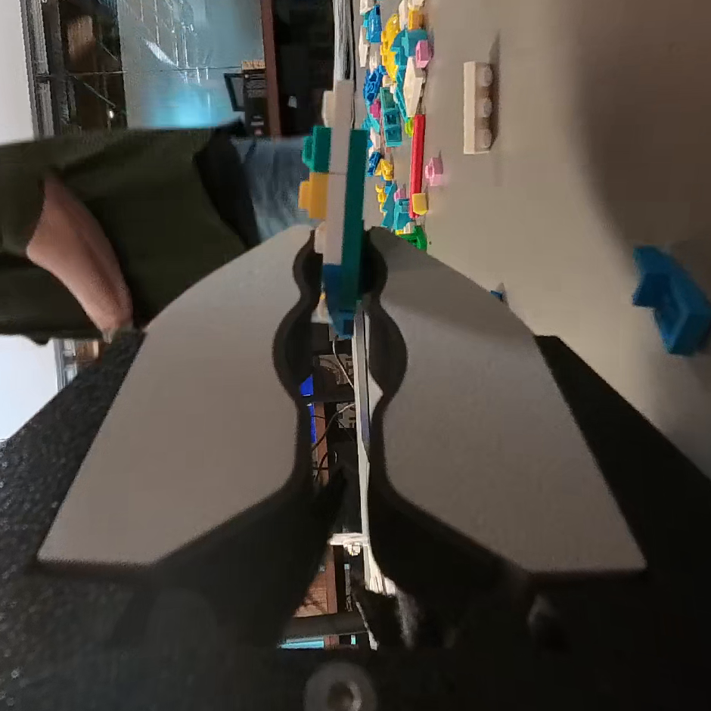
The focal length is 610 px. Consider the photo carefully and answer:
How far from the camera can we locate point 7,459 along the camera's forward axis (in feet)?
0.246

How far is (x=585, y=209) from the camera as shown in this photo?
115 millimetres

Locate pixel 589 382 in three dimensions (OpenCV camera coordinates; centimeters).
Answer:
(3.3, 0.3, 8.9)

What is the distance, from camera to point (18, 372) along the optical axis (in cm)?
394.7

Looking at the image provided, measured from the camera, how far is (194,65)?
373.5 cm

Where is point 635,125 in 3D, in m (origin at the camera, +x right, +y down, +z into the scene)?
(0.044, -0.038, 0.094)

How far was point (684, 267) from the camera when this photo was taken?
8.8 centimetres

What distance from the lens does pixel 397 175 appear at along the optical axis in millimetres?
322

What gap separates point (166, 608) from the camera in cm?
6.2

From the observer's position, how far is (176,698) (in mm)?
53

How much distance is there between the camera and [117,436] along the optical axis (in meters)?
0.078
